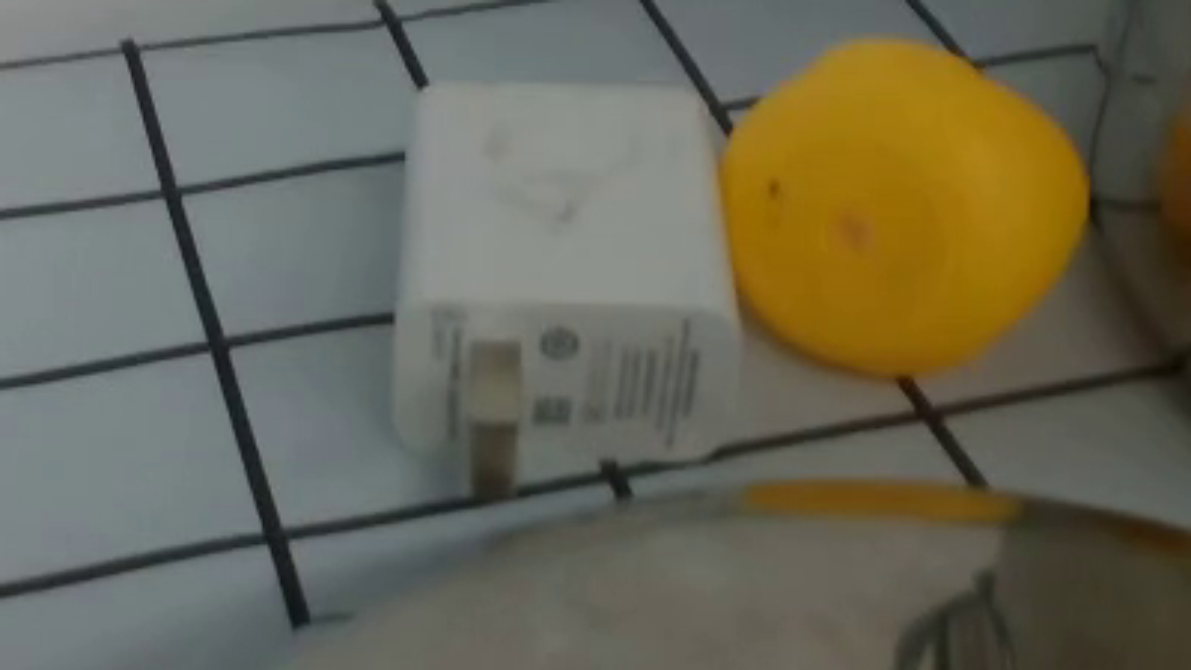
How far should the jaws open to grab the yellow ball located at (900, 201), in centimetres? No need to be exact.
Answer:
6cm
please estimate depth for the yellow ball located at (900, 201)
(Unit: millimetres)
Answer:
294mm
